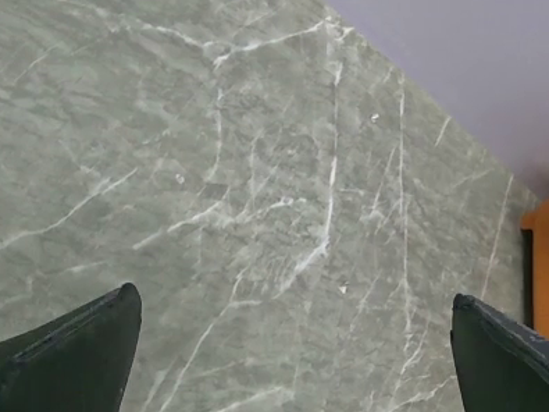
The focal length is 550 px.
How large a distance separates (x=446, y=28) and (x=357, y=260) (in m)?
0.274

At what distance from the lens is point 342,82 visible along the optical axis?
56.2 centimetres

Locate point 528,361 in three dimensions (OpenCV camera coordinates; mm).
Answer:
(45, 27, 91)

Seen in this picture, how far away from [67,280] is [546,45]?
0.522 meters

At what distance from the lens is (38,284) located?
1.087 feet

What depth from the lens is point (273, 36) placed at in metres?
0.516

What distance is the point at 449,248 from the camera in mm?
604

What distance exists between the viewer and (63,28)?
388 millimetres

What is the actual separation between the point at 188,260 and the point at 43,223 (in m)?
0.100

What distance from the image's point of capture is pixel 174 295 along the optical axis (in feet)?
1.255

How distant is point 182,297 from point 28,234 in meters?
0.108

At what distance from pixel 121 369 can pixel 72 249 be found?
0.232m

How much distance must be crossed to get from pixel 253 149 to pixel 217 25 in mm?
111

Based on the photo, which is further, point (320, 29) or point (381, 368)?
point (320, 29)

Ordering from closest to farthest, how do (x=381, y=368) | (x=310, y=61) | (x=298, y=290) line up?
(x=298, y=290), (x=381, y=368), (x=310, y=61)

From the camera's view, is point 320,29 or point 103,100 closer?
point 103,100

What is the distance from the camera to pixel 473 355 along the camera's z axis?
0.407 ft

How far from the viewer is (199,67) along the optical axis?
1.484ft

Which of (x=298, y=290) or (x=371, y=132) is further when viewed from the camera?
(x=371, y=132)

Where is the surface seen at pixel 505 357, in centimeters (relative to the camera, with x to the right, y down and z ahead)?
(4.5, 3.0, 10.2)

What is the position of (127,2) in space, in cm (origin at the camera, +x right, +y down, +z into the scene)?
(-11.0, -15.3, 42.6)

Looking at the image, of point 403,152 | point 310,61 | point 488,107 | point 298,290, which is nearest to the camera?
point 298,290

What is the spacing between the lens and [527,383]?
92 millimetres
